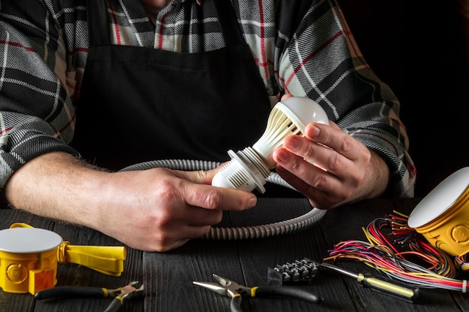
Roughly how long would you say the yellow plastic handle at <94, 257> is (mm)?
100 mm.
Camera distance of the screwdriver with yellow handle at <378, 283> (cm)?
157.2 cm.
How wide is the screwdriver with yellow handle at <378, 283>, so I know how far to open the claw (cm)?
1.6 cm.
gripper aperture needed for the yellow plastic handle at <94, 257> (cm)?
3.4 cm.
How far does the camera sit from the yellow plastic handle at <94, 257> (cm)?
158.5 cm.
